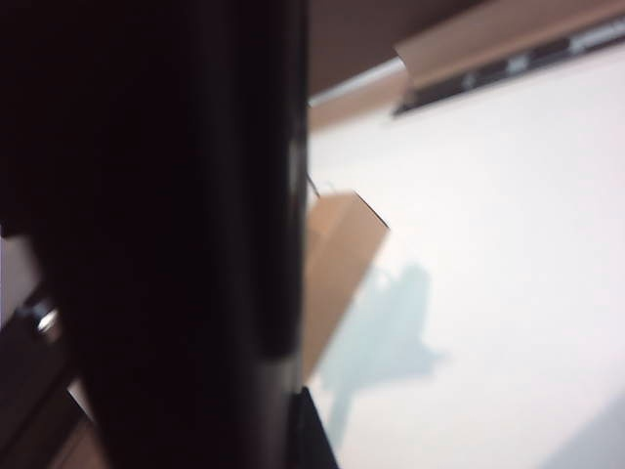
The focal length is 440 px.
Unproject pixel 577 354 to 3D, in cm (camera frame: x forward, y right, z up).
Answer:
(27.9, 16.3, -7.6)

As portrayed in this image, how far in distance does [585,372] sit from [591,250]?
91 mm

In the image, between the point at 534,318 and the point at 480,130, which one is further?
the point at 480,130

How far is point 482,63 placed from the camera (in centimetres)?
58.5

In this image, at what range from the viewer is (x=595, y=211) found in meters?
0.334

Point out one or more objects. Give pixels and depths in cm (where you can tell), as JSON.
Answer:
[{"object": "phone", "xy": [166, 234]}, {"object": "box", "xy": [337, 265], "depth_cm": 44.9}]

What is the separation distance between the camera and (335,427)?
36.9 cm

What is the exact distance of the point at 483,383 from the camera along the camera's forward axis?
30.9 cm

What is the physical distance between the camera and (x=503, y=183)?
417 millimetres

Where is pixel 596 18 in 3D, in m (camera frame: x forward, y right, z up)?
(0.482, 0.303, 0.234)

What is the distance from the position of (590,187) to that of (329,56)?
55.7cm

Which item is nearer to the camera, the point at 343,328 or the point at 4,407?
the point at 343,328

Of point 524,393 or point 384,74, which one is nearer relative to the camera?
point 524,393

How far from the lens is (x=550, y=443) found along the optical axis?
0.259 meters

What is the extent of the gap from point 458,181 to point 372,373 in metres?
0.218

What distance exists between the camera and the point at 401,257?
1.468ft

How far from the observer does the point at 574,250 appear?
0.325 m

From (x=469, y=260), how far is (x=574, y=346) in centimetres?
11.7
